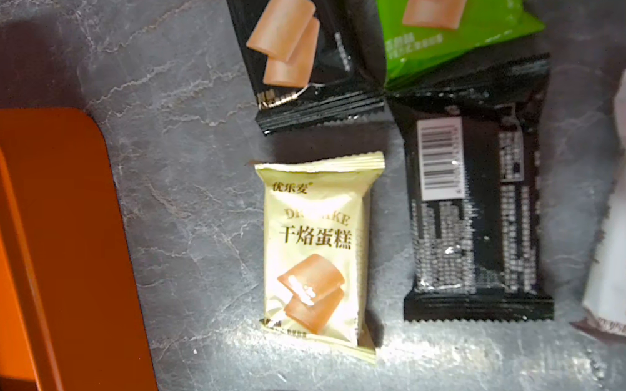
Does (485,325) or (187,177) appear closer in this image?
(485,325)

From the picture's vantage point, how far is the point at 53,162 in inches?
7.38

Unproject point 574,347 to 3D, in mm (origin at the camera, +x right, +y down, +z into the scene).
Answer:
(99, 54, 158)

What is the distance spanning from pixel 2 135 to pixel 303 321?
141 mm

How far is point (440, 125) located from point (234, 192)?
0.097 meters

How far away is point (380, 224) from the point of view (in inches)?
6.90

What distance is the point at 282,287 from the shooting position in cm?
17.9

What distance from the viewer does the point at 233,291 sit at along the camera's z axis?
8.15 inches

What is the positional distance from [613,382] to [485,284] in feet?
0.204

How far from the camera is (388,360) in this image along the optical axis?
0.185 metres

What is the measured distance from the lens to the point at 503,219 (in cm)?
14.5

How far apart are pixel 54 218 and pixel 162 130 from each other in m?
0.059

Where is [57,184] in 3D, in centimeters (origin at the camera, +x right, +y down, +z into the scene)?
(-11.3, -0.4, 18.8)

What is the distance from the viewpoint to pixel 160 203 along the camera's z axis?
0.212 meters

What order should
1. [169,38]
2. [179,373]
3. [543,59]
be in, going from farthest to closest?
1. [179,373]
2. [169,38]
3. [543,59]

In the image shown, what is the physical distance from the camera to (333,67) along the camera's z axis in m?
0.156

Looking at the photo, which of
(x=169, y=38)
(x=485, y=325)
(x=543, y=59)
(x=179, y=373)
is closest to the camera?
(x=543, y=59)

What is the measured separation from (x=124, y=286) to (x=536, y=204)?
0.637 feet

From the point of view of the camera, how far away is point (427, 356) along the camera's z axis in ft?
0.586

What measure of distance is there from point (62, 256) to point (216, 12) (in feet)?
0.395

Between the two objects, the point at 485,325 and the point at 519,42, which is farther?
the point at 485,325

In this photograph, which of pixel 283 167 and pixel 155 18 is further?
pixel 155 18

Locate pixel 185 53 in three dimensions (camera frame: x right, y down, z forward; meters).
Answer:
(-0.057, -0.059, 0.191)
